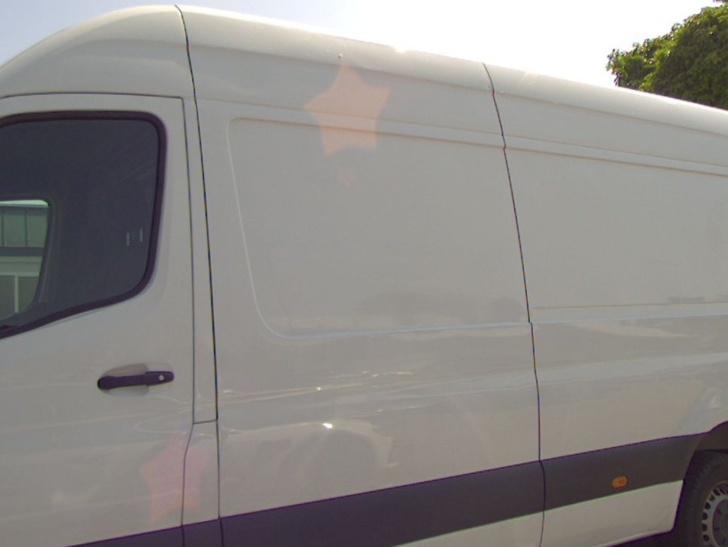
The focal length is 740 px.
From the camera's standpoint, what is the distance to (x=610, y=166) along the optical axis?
3.95 meters

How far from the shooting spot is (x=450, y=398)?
3020 mm

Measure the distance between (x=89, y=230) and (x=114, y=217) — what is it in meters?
0.11

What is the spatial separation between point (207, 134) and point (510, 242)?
4.90 ft

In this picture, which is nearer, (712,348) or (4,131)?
(4,131)

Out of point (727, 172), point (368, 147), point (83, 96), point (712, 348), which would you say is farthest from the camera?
point (727, 172)

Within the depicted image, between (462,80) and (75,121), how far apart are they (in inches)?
71.4

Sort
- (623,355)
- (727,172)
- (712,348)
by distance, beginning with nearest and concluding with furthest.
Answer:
(623,355) < (712,348) < (727,172)

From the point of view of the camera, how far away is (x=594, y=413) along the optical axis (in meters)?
3.51

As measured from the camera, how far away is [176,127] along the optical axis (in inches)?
99.1

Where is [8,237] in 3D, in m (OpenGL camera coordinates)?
(-1.13, 0.11, -2.26)

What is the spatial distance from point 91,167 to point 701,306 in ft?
10.8

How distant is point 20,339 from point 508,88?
2492 millimetres

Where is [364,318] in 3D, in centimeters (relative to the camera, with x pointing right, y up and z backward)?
(0, -16, -284)

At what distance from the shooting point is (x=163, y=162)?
2.47m

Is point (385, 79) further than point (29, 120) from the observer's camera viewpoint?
Yes

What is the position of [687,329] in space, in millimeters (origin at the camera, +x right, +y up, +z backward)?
(1666, -281, -4034)

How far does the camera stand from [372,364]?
2.82 metres

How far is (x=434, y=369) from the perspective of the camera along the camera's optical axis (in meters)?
3.00

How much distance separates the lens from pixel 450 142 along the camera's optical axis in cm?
329

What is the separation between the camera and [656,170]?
414cm

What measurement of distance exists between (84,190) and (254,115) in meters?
0.73

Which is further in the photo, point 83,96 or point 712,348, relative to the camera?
point 712,348
